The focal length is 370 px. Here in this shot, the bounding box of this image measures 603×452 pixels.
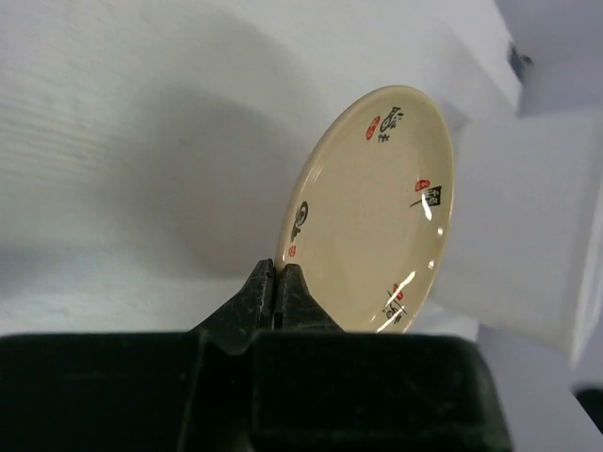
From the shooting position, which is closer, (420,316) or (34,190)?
(34,190)

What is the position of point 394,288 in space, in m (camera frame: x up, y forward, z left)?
(-0.037, 0.234, -0.063)

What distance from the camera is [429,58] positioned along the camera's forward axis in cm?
40.4

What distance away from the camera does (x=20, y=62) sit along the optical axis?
0.150 metres

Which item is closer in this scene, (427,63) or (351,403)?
(351,403)

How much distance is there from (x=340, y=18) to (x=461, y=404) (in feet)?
1.031

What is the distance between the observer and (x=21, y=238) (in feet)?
0.520

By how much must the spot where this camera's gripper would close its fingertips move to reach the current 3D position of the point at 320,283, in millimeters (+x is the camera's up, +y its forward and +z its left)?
(-10, 36, -19)

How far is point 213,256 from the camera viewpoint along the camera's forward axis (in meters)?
0.234

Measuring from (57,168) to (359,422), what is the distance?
0.180 metres

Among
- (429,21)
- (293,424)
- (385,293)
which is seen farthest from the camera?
(429,21)

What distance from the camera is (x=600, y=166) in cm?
33.0

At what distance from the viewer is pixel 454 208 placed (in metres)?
0.439

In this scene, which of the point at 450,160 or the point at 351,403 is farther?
the point at 450,160

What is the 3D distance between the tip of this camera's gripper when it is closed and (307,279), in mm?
29

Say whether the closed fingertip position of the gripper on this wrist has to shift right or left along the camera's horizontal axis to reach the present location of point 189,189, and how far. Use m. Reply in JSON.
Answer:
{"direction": "left", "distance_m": 0.055}

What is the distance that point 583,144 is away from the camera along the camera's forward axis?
13.46 inches

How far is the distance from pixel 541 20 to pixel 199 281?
0.696 metres

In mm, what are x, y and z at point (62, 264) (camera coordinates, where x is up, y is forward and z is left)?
(-16, 172, 109)

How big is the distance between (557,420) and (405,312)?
2.187 ft

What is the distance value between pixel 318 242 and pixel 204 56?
0.125m

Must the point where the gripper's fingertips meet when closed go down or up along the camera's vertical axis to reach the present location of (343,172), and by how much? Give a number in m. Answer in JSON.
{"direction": "up", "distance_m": 0.044}

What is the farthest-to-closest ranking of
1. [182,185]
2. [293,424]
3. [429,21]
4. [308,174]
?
[429,21]
[182,185]
[308,174]
[293,424]

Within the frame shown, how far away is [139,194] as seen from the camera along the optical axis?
19.3 cm

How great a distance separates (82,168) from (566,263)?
40.5 cm

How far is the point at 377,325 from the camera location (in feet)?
0.737

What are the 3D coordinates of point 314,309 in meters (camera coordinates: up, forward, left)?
(-0.020, 0.094, -0.005)
